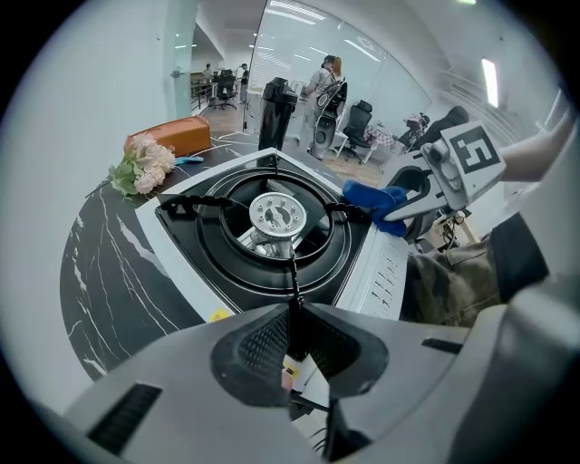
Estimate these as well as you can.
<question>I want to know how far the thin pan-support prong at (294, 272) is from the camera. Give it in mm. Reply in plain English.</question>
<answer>In camera coordinates, the thin pan-support prong at (294, 272) has a depth of 128 mm.</answer>
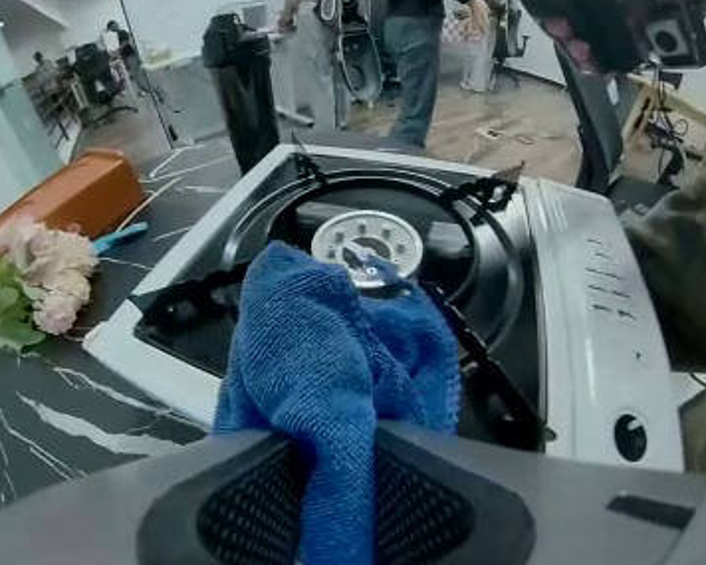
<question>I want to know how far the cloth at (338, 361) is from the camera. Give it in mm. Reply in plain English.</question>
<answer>In camera coordinates, the cloth at (338, 361) has a depth of 97 mm.</answer>
